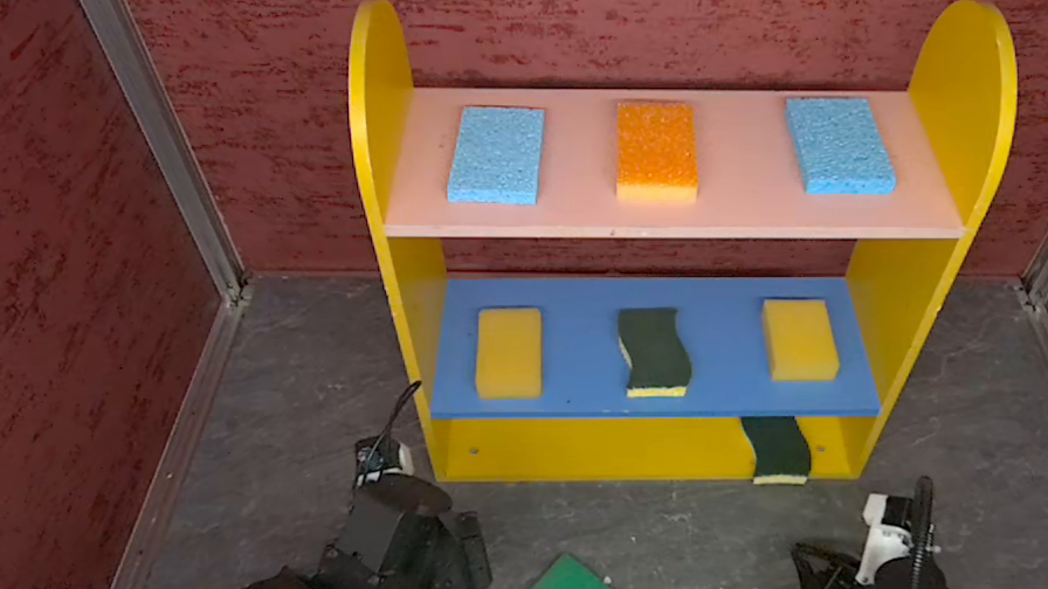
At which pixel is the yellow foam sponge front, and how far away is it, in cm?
(802, 346), 93.8 cm
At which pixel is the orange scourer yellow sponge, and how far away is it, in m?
(656, 139), 0.753 m
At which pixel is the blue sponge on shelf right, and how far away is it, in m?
(839, 147), 0.758 m
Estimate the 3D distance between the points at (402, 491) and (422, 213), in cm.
24.1
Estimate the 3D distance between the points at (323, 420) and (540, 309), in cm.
33.6
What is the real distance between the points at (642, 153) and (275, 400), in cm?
63.3
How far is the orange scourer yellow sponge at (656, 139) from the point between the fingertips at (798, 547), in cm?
45.5
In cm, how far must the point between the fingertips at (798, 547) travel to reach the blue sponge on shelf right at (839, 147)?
41.8
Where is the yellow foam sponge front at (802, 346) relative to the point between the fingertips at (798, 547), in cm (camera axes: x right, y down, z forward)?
1.3, -21.6, 3.3
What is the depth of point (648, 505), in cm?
100.6
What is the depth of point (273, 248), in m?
1.249
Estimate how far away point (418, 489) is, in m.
0.623
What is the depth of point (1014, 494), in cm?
102.8
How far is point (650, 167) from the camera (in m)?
0.728
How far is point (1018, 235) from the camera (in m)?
1.209
